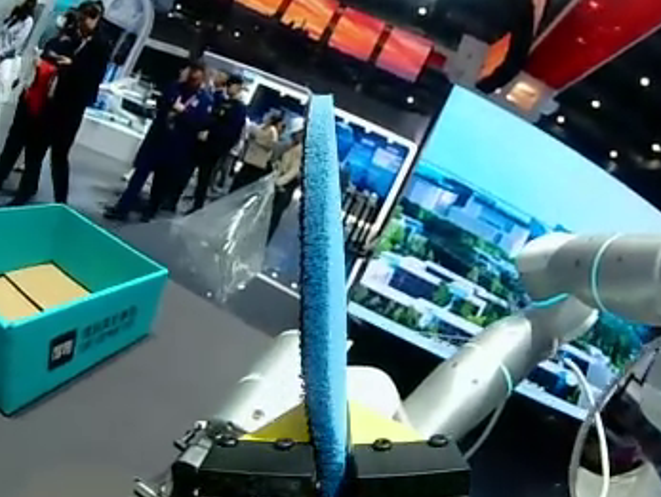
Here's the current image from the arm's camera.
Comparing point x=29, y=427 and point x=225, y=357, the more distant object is point x=225, y=357.
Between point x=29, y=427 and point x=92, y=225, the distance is 0.4 meters.
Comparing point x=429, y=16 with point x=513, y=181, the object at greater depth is point x=429, y=16.
